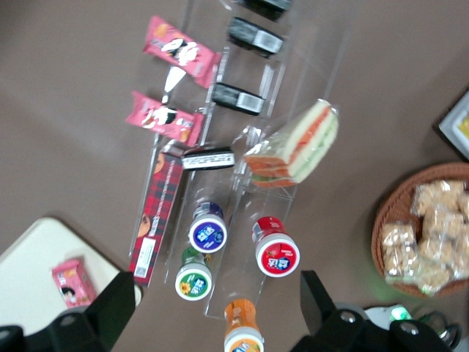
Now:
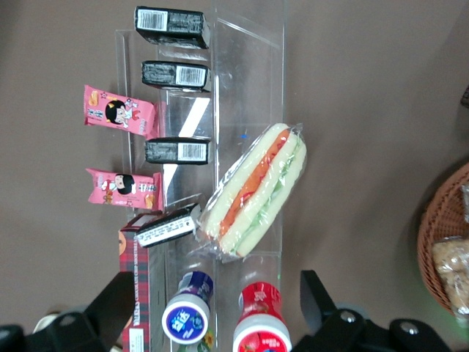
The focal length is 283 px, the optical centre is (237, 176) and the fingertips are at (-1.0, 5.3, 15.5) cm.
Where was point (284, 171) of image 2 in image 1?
[325, 135]
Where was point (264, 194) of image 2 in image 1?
[312, 146]
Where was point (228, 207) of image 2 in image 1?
[294, 145]
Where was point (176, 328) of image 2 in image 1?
[200, 239]
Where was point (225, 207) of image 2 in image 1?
[293, 144]
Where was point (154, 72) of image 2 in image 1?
[241, 28]
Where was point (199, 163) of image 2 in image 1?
[250, 113]
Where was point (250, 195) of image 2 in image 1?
[305, 144]
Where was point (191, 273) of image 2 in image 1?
[208, 202]
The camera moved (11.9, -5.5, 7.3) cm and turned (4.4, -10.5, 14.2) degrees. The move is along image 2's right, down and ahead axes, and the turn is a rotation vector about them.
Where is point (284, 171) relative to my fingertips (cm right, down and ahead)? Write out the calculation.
In image 1: (325, 135)
Lens distortion: small
Without the rotation = (325, 135) rotated by (-4.4, 10.5, -14.2) degrees = (373, 126)
Disparity in x = 373 - 284 = 89 px
Pixels from centre = 373 - 237 = 136 px
Depth = (focal length * move right - pixels from centre * move ahead) / disparity = (283 * 11.9 - 136 * 7.3) / 89 = (3367.7 - 992.8) / 89 = 2374.9 / 89 = 26.7 cm
Right of the camera = (x - centre x) * depth / focal length = (284 - 237) * 26.7 / 283 = 4.4 cm
Down from the camera = (y - centre y) * depth / focal length = (171 - 176) * 26.7 / 283 = -0.5 cm
Offset = (right, down, depth) - fingertips = (4.4, -0.5, 26.7) - (-1.0, 5.3, 15.5) = (5.4, -5.8, 11.2) cm
Between the fingers? no
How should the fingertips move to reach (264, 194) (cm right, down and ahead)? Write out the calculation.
In image 1: (312, 146)
Lens distortion: small
Without the rotation = (312, 146) rotated by (-4.4, 10.5, -14.2) degrees = (362, 141)
Disparity in x = 362 - 264 = 98 px
Pixels from centre = 362 - 237 = 125 px
Depth = (focal length * move right - pixels from centre * move ahead) / disparity = (283 * 11.9 - 125 * 7.3) / 98 = (3367.7 - 912.5) / 98 = 2455.2 / 98 = 25.1 cm
Right of the camera = (x - centre x) * depth / focal length = (264 - 237) * 25.1 / 283 = 2.4 cm
Down from the camera = (y - centre y) * depth / focal length = (194 - 176) * 25.1 / 283 = 1.6 cm
Offset = (right, down, depth) - fingertips = (2.4, 1.6, 25.1) - (-1.0, 5.3, 15.5) = (3.4, -3.7, 9.6) cm
Between the fingers? no
